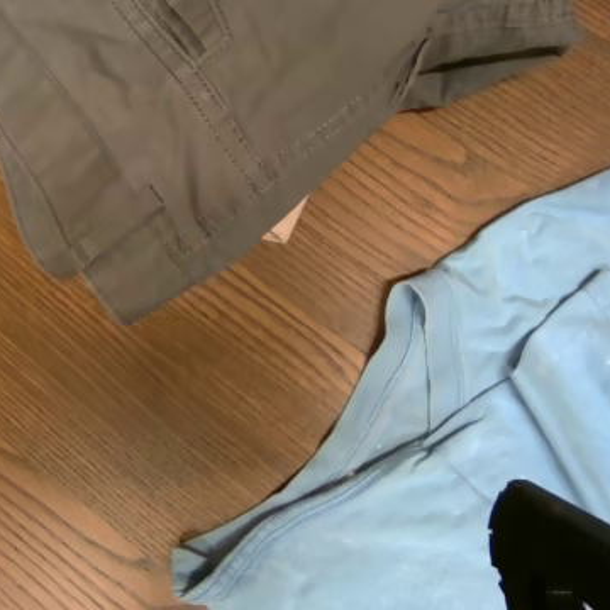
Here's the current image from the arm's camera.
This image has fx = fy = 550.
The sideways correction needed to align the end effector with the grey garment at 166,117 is 3.0 centimeters left.
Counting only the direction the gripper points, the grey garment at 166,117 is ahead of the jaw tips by 18.2 centimeters.
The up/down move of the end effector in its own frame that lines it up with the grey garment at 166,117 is 4.0 centimeters up.
